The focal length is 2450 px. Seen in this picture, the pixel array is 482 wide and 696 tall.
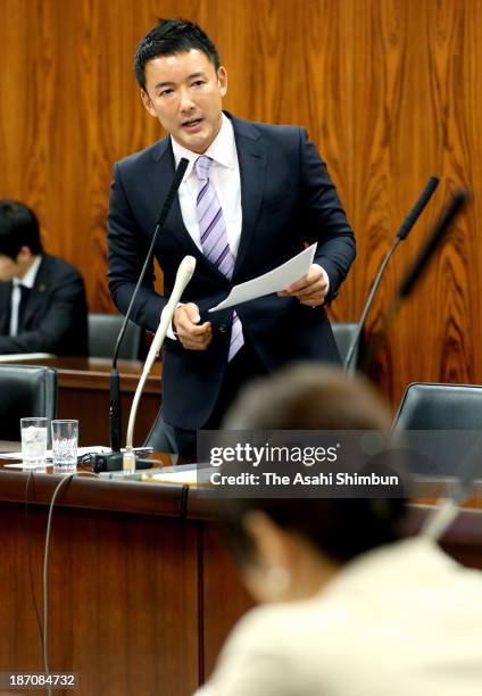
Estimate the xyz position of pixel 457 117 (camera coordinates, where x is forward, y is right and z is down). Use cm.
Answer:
(972, 86, -91)

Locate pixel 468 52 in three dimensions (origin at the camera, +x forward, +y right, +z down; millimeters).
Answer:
(9625, 894, -1158)

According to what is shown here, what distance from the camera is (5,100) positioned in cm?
1216

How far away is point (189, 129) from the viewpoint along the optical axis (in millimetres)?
5469

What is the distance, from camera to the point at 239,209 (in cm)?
563

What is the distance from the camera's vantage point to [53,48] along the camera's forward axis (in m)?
11.8

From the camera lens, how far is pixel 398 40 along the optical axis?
9945 mm

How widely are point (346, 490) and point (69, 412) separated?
7.05 meters

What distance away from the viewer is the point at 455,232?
980 cm

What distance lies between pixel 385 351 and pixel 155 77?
15.9 ft

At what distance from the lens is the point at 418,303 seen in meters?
9.97

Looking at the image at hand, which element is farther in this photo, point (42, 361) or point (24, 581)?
point (42, 361)

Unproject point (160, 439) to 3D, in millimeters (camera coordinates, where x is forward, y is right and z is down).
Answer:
(5961, -195, 222)

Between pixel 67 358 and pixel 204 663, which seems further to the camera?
pixel 67 358

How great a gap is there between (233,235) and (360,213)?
15.2 feet

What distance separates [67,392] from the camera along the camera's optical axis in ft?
30.2

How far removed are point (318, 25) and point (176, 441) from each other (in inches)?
187

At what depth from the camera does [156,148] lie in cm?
583

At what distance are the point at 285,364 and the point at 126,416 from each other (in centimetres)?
339

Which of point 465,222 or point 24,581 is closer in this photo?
point 24,581

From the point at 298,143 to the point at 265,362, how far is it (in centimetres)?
54
